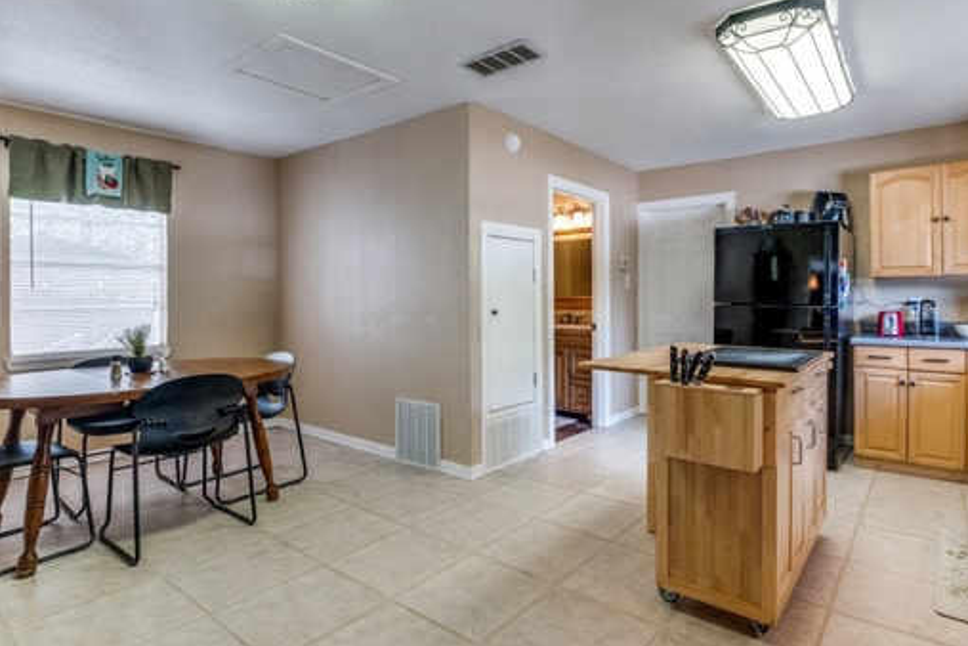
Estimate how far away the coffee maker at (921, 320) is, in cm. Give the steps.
Opposite edges: (921, 298), (921, 338)
Real size ≈ 29.8 cm
Size in the image = 338 - 298 = 40 px
Focal length ≈ 530 px
Depth = focal length * real size / size in the image = 530 * 29.8 / 40 = 394.9 cm
